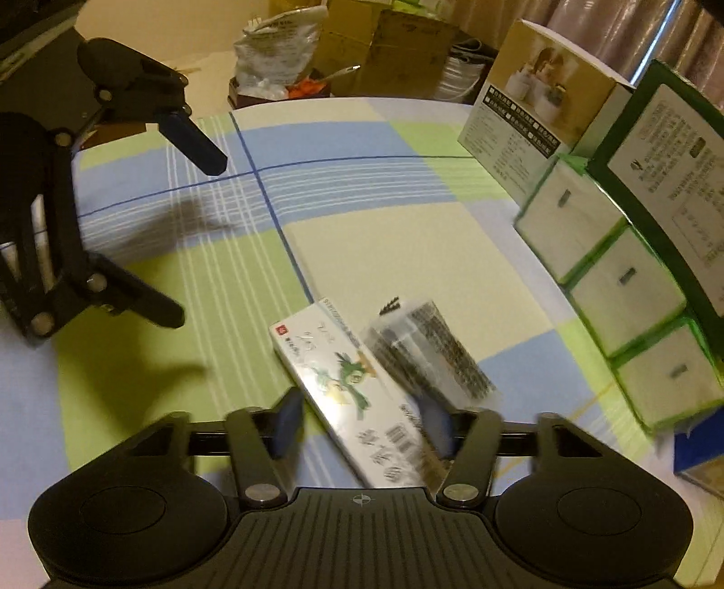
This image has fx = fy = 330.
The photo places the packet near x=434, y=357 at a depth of one hundred eighty-one millimetres.
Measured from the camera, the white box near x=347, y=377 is one hundred sixty-three millimetres away.
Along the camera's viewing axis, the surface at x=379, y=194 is two hundred eighty-one millimetres out.
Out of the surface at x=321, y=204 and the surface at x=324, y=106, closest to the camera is the surface at x=321, y=204.
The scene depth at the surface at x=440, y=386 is one hundred seventy-two millimetres.
